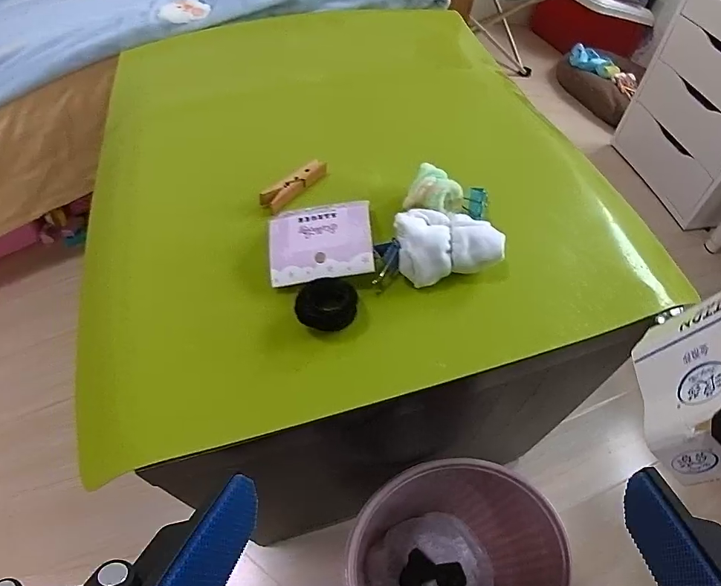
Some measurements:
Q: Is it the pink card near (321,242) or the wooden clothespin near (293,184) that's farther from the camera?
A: the wooden clothespin
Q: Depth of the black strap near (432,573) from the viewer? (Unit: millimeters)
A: 477 mm
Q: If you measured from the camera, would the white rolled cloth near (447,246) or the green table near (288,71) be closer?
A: the white rolled cloth
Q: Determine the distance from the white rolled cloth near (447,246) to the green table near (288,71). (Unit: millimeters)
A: 323 mm
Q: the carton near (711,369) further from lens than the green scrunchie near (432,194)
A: no
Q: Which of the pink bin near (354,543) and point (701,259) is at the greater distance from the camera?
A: point (701,259)
